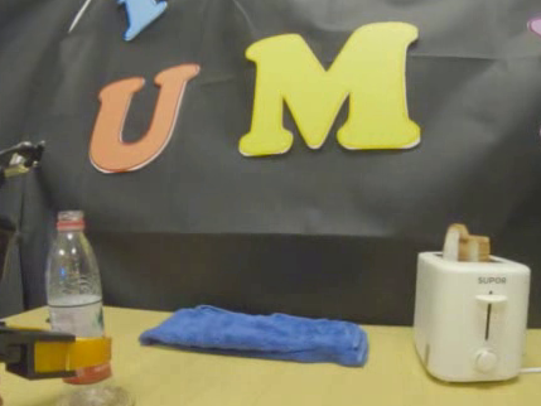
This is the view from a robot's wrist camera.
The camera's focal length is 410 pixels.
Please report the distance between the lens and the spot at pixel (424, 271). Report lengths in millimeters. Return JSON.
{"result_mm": 549}
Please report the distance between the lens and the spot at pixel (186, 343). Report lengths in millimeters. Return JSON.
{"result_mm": 590}
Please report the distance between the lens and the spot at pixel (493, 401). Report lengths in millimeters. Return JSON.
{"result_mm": 338}
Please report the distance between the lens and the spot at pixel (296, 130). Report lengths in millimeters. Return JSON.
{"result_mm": 785}
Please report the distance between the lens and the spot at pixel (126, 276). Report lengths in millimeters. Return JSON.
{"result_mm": 901}
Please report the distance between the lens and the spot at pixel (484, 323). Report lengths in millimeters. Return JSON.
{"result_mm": 396}
